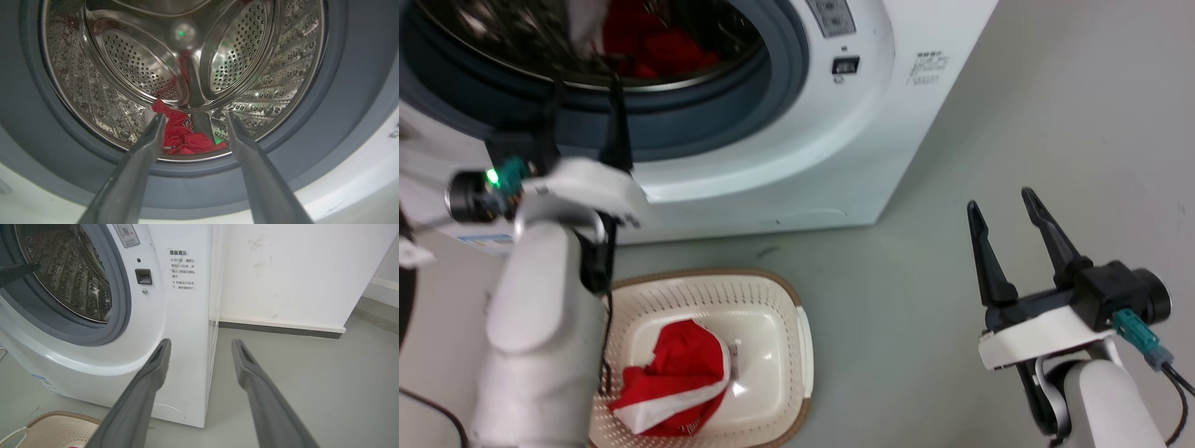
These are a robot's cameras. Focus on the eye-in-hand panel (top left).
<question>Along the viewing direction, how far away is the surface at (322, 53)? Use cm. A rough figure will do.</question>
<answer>16cm</answer>
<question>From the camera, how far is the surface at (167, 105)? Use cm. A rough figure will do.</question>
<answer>55cm</answer>
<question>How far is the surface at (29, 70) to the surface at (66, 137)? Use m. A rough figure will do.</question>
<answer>0.08m</answer>
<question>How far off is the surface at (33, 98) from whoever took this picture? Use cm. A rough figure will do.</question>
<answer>13cm</answer>
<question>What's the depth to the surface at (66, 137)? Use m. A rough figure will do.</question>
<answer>0.17m</answer>
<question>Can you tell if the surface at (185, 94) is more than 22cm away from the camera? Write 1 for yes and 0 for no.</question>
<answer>1</answer>
